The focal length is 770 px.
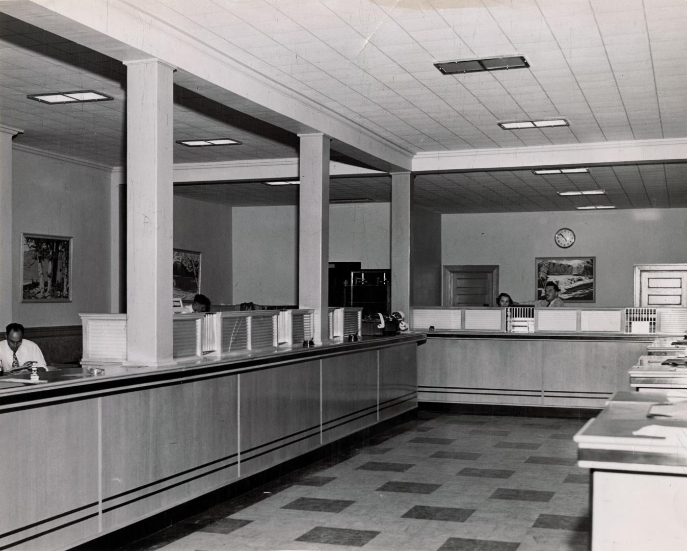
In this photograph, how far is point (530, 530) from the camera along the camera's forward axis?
502 centimetres

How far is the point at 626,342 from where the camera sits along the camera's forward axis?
973 centimetres

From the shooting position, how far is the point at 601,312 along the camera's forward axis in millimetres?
9969

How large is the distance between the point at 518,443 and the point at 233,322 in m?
3.69

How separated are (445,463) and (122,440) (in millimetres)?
3555

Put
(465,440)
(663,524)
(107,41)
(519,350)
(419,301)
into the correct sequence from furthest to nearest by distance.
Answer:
(419,301)
(519,350)
(465,440)
(107,41)
(663,524)

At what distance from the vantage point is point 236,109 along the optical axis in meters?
6.93

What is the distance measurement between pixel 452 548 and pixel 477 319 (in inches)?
242

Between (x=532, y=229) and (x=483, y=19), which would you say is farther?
(x=532, y=229)

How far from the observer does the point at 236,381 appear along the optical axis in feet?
18.9

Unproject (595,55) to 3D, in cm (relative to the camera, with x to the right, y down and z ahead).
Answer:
(198, -172, 607)

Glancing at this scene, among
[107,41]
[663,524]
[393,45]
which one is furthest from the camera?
[393,45]

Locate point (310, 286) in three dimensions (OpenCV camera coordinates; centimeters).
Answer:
(-34, 11, 784)

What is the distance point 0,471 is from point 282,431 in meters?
3.09

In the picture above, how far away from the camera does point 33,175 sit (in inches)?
408

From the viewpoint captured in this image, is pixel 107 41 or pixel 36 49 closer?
pixel 107 41

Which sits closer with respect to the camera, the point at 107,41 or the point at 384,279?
the point at 107,41

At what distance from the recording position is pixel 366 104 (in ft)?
25.1

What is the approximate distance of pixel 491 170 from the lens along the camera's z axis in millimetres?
10156

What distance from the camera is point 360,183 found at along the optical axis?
12570mm

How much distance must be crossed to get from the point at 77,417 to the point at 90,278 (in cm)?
782

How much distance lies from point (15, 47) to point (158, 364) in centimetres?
289

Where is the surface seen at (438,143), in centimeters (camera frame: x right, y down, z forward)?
(117, -164, 961)
